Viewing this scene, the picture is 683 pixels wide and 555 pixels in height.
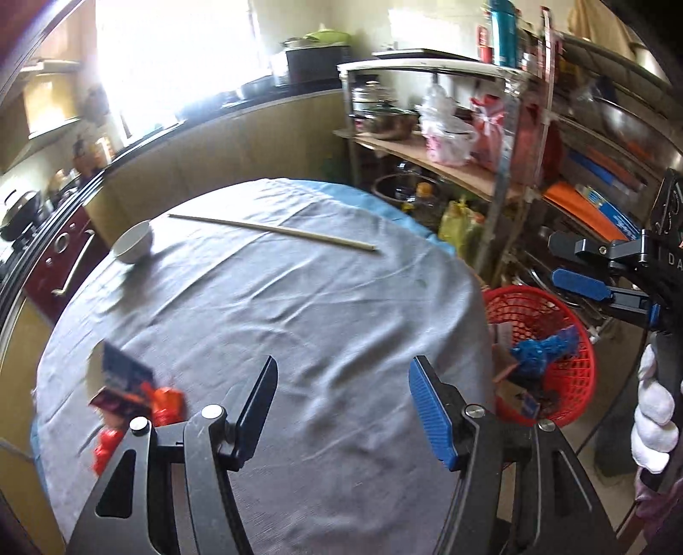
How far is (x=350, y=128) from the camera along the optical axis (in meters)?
0.87

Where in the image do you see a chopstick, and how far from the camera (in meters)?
[274, 229], 0.440 meters

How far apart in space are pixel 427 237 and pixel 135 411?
0.47 m

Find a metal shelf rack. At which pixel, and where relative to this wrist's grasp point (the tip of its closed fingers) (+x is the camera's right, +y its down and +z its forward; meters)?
(504, 162), offset (0.332, -0.300, 0.279)

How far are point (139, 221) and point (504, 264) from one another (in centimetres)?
174.6

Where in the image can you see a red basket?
(574, 376)

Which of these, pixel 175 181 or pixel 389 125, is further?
pixel 175 181

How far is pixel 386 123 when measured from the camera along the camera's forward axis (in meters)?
0.75

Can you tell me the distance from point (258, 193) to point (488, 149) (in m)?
0.58

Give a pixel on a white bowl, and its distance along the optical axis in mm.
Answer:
[135, 246], 401 mm

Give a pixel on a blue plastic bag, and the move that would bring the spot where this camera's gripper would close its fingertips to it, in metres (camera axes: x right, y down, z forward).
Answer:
[542,348], offset (0.324, 0.054, 0.193)

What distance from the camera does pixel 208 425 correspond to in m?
0.07

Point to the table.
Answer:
(278,308)

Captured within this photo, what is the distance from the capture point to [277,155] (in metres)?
1.33

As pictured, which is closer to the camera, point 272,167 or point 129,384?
point 129,384

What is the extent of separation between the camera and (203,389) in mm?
258

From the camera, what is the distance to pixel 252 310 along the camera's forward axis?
0.33 m

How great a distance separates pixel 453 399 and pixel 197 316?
1.147ft

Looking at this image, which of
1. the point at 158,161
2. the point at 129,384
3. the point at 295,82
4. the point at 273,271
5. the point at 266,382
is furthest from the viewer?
the point at 295,82

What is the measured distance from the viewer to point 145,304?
362 mm

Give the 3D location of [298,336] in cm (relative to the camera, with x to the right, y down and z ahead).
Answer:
(-4.9, 5.0, 29.6)

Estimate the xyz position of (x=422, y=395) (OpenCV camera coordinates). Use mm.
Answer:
(33, 41, 95)

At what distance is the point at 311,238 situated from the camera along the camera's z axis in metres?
0.41
